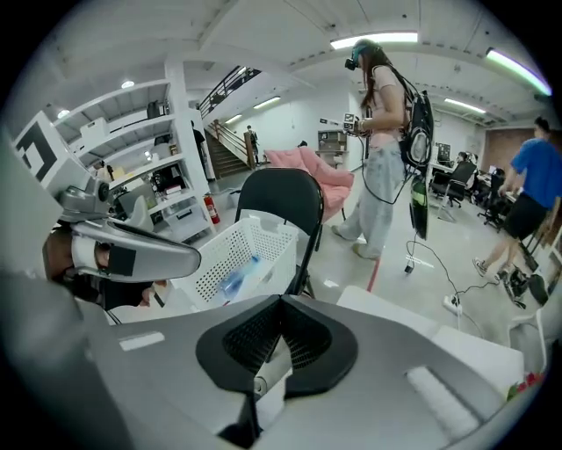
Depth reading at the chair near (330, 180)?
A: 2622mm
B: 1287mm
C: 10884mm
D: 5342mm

B

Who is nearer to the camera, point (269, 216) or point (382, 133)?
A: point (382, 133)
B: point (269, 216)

A

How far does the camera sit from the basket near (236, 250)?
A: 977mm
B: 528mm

B

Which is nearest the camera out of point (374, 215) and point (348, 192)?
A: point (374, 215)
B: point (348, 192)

A

